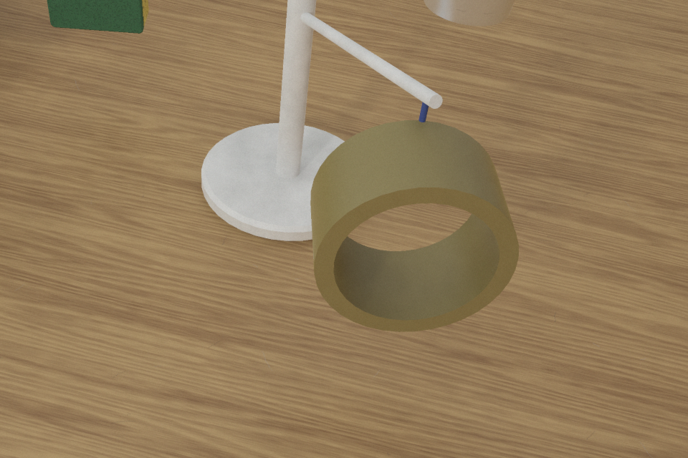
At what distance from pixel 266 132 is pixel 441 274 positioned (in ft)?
0.85

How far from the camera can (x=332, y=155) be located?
38.3cm

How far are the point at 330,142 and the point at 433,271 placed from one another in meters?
0.23

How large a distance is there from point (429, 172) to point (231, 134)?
303 mm

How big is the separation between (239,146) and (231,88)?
0.10 m

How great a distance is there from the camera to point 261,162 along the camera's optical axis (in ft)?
1.97

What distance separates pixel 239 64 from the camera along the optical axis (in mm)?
719

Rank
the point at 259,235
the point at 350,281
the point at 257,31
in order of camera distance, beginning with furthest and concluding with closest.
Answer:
the point at 257,31
the point at 259,235
the point at 350,281

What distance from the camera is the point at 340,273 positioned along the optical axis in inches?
15.40

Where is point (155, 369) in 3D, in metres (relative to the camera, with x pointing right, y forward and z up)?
(-0.109, 0.471, -0.081)

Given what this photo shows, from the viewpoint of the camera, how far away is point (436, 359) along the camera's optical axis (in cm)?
50.0

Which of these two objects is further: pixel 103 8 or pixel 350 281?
pixel 103 8

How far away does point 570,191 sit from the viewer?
0.64 metres

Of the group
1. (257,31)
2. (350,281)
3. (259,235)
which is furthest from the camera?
(257,31)

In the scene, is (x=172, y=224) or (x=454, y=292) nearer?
(x=454, y=292)

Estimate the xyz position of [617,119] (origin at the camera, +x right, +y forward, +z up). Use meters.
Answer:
(0.242, 0.721, 0.097)

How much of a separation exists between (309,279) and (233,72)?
252 millimetres

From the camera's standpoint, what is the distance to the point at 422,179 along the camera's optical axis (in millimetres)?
344

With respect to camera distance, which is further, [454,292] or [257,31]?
[257,31]

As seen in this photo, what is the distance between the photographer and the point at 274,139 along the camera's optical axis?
2.039 feet

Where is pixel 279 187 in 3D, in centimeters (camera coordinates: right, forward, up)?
(-4.6, 58.1, 2.9)

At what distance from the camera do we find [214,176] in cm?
58.2

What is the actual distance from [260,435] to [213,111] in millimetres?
306
